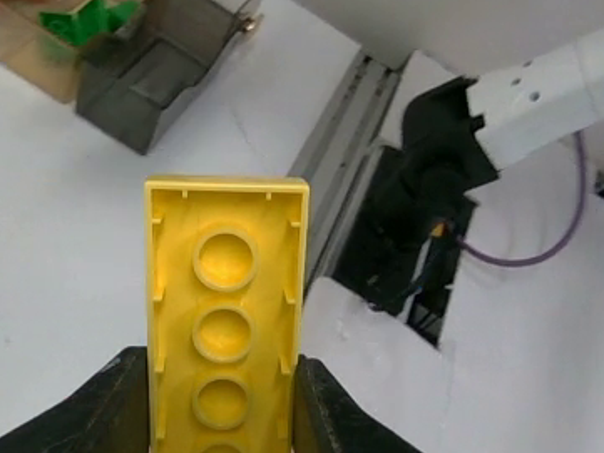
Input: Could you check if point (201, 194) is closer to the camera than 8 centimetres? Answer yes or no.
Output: no
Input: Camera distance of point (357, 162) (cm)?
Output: I'd estimate 67.9 centimetres.
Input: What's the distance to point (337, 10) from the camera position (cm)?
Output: Depth: 84.4 centimetres.
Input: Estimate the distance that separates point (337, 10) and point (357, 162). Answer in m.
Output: ~0.260 metres
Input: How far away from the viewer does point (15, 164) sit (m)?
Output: About 0.506 metres from the camera.
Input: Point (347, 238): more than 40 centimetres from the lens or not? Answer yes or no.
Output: yes
